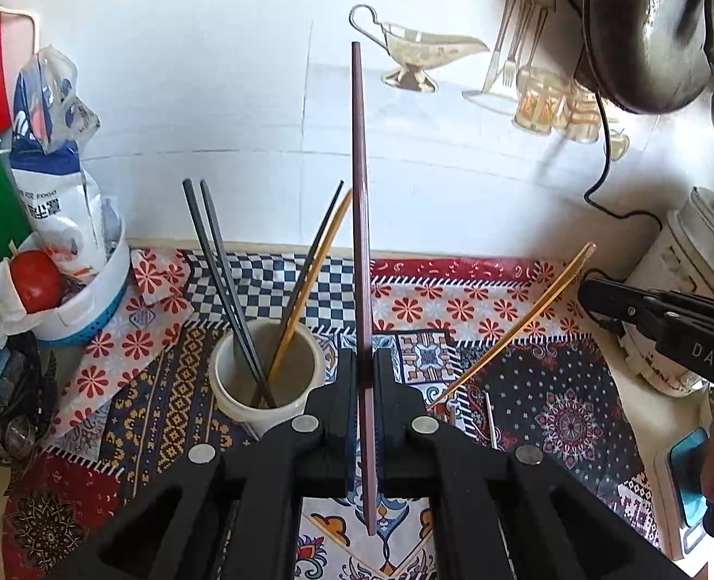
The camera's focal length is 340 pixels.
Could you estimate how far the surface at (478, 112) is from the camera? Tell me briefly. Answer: 11.6 inches from the camera.
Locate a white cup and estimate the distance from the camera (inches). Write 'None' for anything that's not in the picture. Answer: (264, 350), 10.9 inches
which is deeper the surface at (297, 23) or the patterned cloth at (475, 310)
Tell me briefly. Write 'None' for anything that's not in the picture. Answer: The patterned cloth at (475, 310) is farther.
